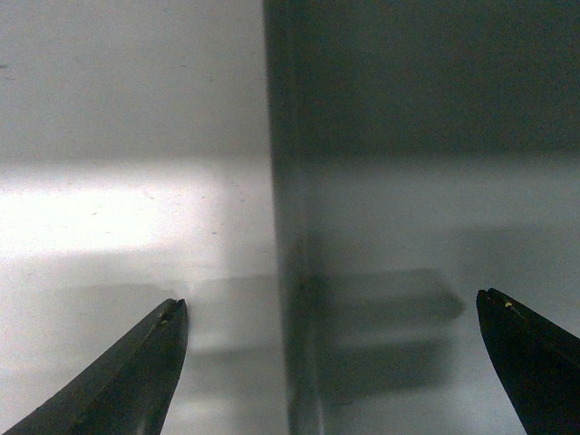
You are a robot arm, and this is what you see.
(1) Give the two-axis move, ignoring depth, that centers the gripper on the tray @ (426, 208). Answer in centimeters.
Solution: Right by 3.0 centimeters, up by 1.7 centimeters.
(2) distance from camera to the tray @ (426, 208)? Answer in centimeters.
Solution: Approx. 11.2 centimeters.
